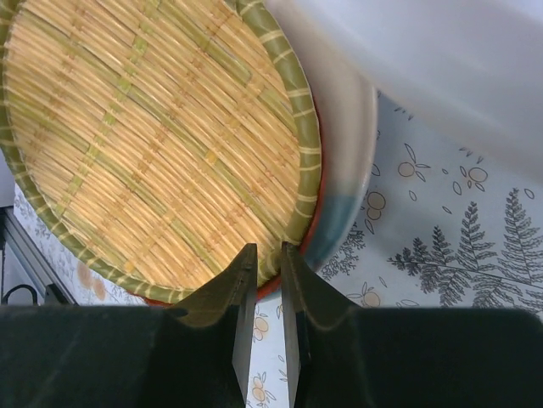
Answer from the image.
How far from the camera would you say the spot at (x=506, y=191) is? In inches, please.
About 6.1 in
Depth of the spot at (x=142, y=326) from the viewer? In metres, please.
About 0.033 m
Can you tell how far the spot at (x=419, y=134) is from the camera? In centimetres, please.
About 17.4 cm
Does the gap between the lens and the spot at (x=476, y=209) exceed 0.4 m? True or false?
False
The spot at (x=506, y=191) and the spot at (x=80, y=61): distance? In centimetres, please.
About 22.6 cm
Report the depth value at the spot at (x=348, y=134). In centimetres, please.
About 13.7 cm
